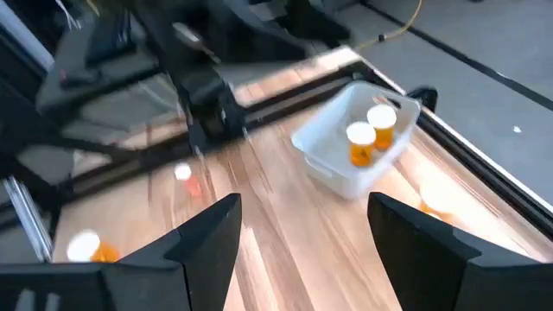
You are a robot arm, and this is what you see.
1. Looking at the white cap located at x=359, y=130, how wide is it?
roughly 4.5 centimetres
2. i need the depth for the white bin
roughly 52.3 centimetres
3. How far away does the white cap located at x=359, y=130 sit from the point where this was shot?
roughly 46.2 centimetres
